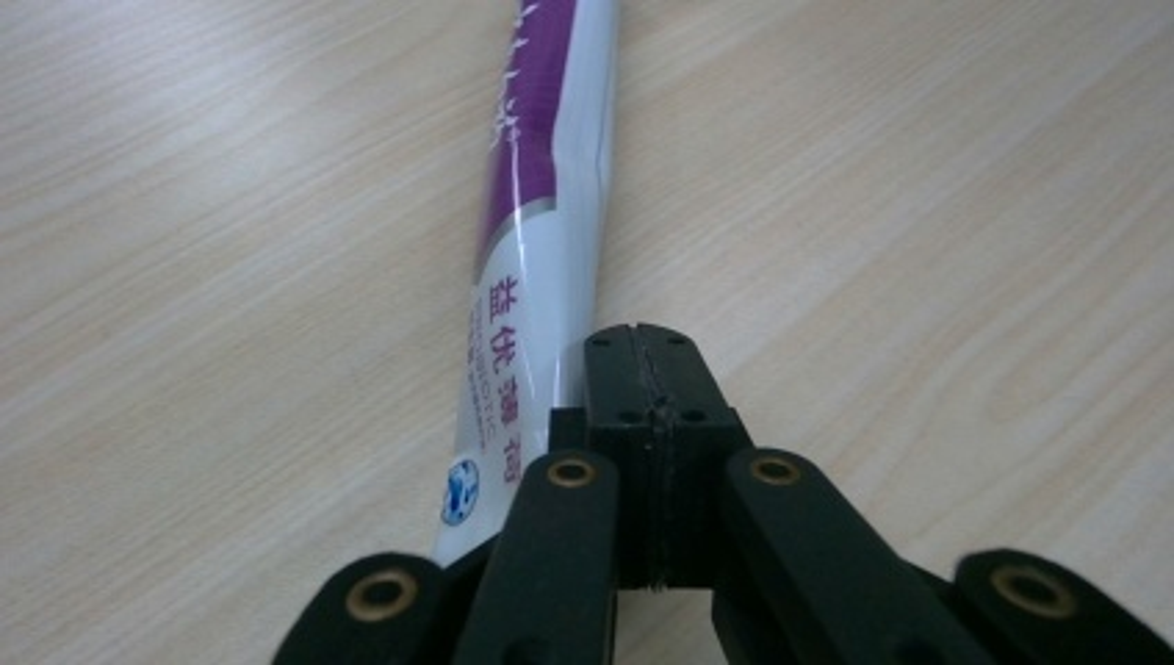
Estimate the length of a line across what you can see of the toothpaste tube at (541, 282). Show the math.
Physical size ≈ 2.3 cm
Edges: (476, 274), (594, 290)
Size in pixels = sqrt((594 - 476)^2 + (290 - 274)^2) = 119 px
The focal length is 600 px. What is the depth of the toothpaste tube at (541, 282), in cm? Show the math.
Depth = focal length * physical size / size in pixels = 600 * 2.3 / 119 = 11.6 cm
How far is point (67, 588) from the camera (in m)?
0.116
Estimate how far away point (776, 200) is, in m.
0.161
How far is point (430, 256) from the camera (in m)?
0.153
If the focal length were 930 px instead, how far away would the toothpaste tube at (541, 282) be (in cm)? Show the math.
Depth = focal length * physical size / size in pixels = 930 * 2.3 / 119 = 18.0 cm
